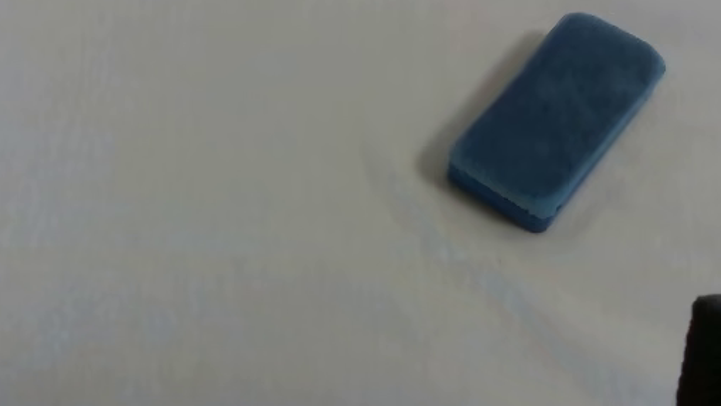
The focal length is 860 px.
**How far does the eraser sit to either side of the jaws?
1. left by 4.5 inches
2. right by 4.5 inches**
2. right by 4.5 inches

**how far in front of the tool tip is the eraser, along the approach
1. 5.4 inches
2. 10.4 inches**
2. 10.4 inches

